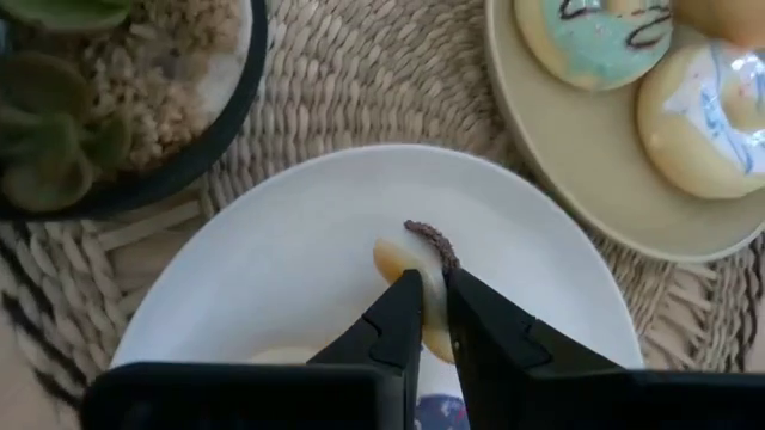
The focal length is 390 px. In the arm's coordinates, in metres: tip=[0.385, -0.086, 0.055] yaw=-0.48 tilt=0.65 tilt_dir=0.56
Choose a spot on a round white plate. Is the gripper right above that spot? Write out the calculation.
Round white plate: pixel (269, 284)
Where the gripper would land: (364, 290)
Gap right in the picture ≈ -0.039 m
Gap up in the picture ≈ 0.001 m
Picture right, in the arm's axes = (cos(yaw), sin(yaw)) = (cos(-0.48), sin(-0.48)) = (0.887, -0.462)
Picture up, in the arm's axes = (-sin(yaw), cos(yaw)) = (0.462, 0.887)
Move = gap right · picture right + gap up · picture up = -0.039 · (0.887, -0.462) + 0.001 · (0.462, 0.887) = (-0.034, 0.019) m
New position = tip + move = (0.385, -0.086) + (-0.034, 0.019) = (0.351, -0.067) m
Length of the move = √((-0.034)² + 0.019²) = 0.039 m
Lined up (within 0.02 m)? 0.039 ≥ 0.02, so no
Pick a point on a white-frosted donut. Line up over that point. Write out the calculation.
White-frosted donut: pixel (702, 91)
Where the gripper would land: (364, 290)
Gap right in the picture ≈ 0.154 m
Gap up in the picture ≈ 0.095 m
Picture right, in the arm's axes = (cos(yaw), sin(yaw)) = (cos(-0.48), sin(-0.48)) = (0.887, -0.462)
Picture up, in the arm's axes = (-sin(yaw), cos(yaw)) = (0.462, 0.887)
Move = gap right · picture right + gap up · picture up = 0.154 · (0.887, -0.462) + 0.095 · (0.462, 0.887) = (0.180, 0.013) m
New position = tip + move = (0.385, -0.086) + (0.180, 0.013) = (0.565, -0.073) m
Length of the move = √(0.180² + 0.013²) = 0.180 m
Lined up already (within 0.02 m)? 0.180 ≥ 0.02, so no
